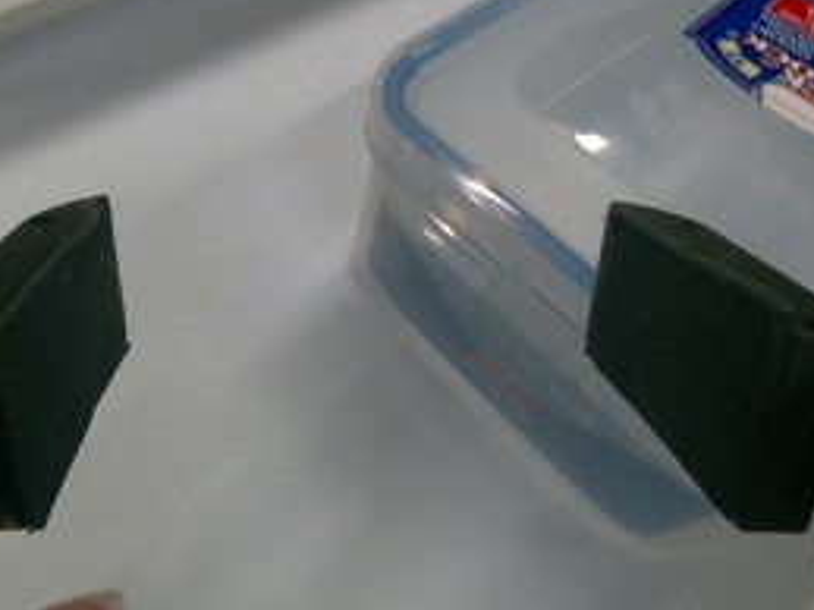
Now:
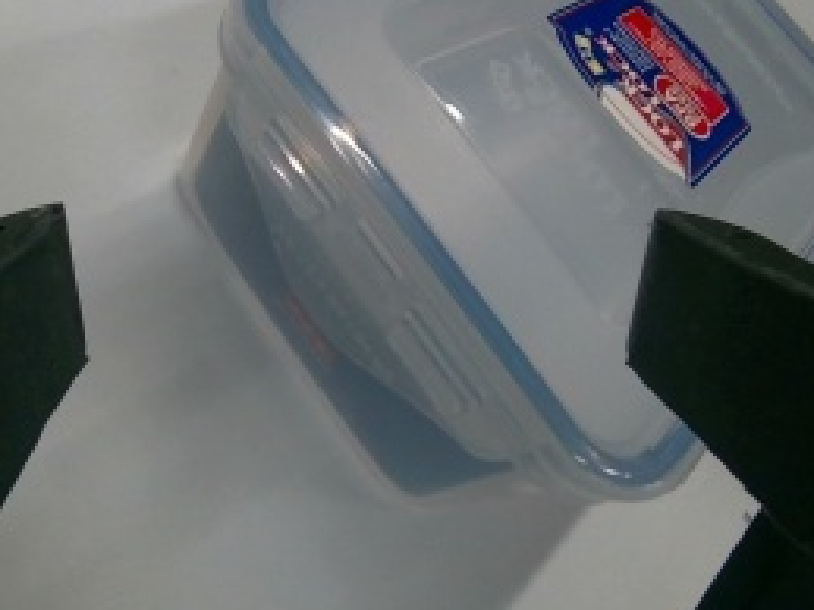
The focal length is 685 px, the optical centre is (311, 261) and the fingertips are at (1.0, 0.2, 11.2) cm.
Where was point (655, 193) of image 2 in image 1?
out of view
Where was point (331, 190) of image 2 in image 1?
[497, 257]
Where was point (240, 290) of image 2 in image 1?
[428, 356]
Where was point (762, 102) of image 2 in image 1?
out of view
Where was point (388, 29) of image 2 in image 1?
[519, 90]
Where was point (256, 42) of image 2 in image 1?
[401, 138]
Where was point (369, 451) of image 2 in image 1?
[589, 496]
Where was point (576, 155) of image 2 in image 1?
[745, 166]
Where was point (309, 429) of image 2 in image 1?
[522, 482]
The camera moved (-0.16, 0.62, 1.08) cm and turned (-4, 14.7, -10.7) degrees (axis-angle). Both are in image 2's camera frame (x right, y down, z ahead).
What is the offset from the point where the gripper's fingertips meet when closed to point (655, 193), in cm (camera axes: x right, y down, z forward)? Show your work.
Match in image 1: out of view, so can't triangulate
Depth by eye ~ 15.1 cm
Right of the camera = (x - centre x) * depth / focal length = (655 - 311) * 15.1 / 685 = 7.6 cm
Down from the camera = (y - centre y) * depth / focal length = (193 - 261) * 15.1 / 685 = -1.5 cm
Offset = (right, down, depth) - fingertips = (7.6, -1.5, 15.1) - (1.0, 0.2, 11.2) = (6.6, -1.7, 3.9) cm
Between the fingers? no
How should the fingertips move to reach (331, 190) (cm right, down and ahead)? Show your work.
Match in image 1: (497, 257)
Lens distortion: small
Without the rotation = (497, 257) rotated by (4, -14.7, 10.7) degrees = (320, 227)
Shift in y = 227 - 190 = 37 px
Pixels from centre = 227 - 261 = -34 px
Depth = (focal length * move down - pixels from centre * move ahead) / shift = (685 * 0.62 - (-34) * 1.08) / 37 = (424.7 - (-36.72)) / 37 = 461.42 / 37 = 12.5 cm
Right of the camera = (x - centre x) * depth / focal length = (331 - 311) * 12.5 / 685 = 0.4 cm
Down from the camera = (y - centre y) * depth / focal length = (190 - 261) * 12.5 / 685 = -1.3 cm
Offset = (right, down, depth) - fingertips = (0.4, -1.3, 12.5) - (1.0, 0.2, 11.2) = (-0.6, -1.5, 1.3) cm
Between the fingers? no
